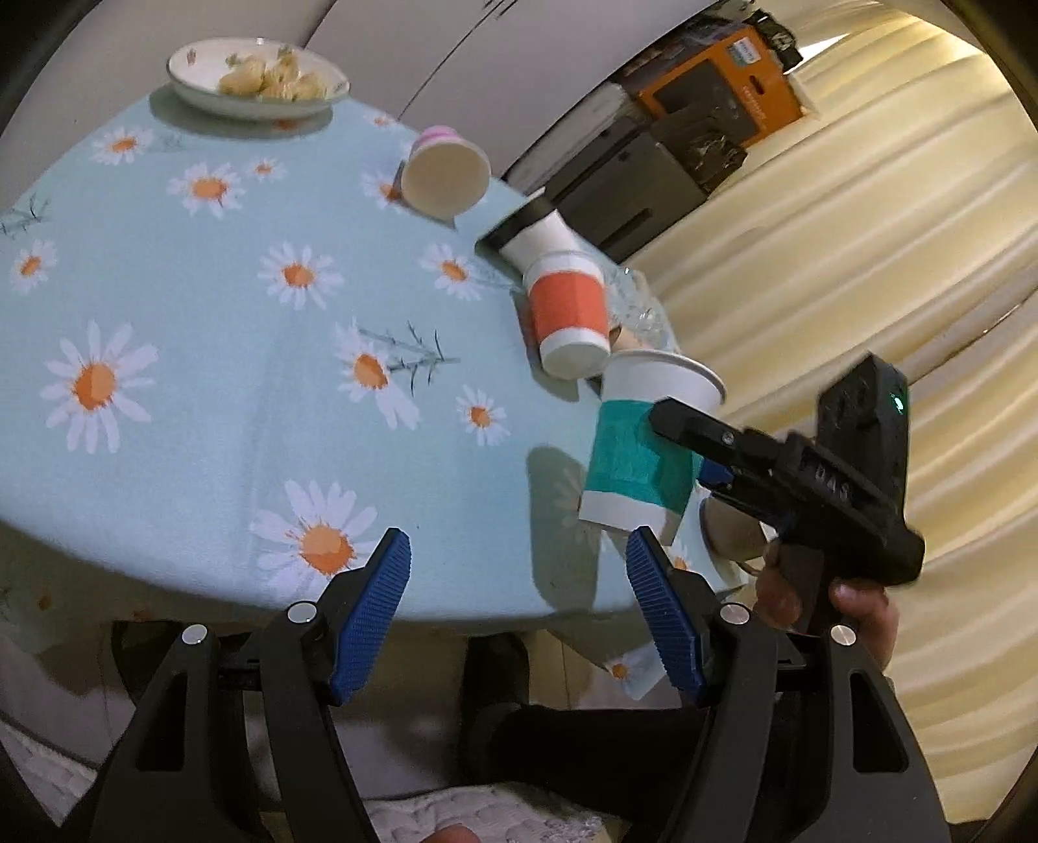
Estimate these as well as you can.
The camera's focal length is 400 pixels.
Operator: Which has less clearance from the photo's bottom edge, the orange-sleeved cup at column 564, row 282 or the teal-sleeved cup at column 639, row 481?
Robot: the teal-sleeved cup
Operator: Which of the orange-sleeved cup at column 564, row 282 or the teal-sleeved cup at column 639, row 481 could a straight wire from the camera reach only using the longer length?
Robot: the orange-sleeved cup
